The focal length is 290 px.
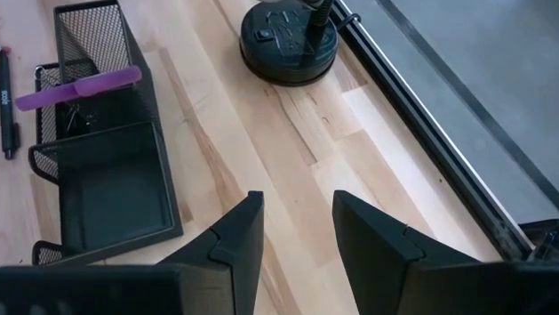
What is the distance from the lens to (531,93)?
1.653 metres

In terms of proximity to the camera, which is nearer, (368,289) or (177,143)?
(368,289)

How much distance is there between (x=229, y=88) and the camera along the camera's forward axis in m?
0.350

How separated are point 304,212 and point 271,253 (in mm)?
53

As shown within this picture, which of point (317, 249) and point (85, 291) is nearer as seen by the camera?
point (85, 291)

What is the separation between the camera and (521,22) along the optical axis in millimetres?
1890

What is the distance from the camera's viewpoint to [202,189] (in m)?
0.296

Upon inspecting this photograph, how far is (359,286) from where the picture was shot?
0.088 m

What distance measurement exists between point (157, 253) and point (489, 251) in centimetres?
33.7

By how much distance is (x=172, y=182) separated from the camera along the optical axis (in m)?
0.295

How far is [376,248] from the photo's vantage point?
76 millimetres

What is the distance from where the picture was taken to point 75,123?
0.289 metres

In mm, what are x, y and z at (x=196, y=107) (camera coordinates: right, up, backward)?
(-96, 58, -335)

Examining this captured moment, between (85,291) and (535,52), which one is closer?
(85,291)

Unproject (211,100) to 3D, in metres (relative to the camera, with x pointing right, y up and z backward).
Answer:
(-0.080, 0.066, -0.341)

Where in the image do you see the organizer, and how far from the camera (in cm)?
[109, 189], 28.4 cm

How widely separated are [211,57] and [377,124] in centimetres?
22.2

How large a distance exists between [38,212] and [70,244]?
0.047 metres
